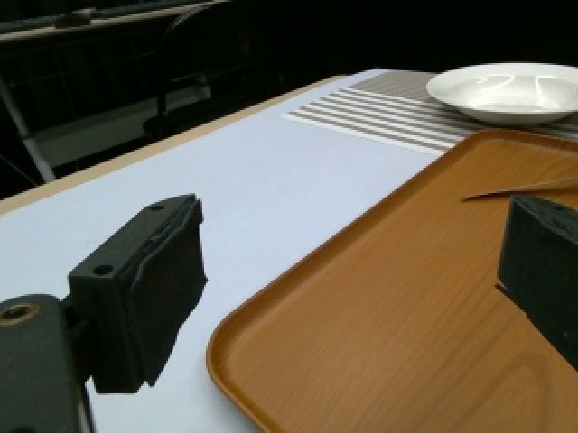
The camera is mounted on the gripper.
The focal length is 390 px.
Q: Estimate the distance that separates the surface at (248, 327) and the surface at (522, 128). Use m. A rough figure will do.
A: I get 0.38 meters.
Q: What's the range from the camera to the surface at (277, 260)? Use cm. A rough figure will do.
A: About 30 centimeters from the camera.
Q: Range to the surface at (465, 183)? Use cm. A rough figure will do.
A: Depth: 34 centimeters.
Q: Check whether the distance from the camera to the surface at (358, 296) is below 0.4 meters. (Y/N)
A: Y
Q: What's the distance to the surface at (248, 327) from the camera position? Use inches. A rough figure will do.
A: That's 9 inches.
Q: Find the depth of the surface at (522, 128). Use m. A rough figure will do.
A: That's 0.42 meters.
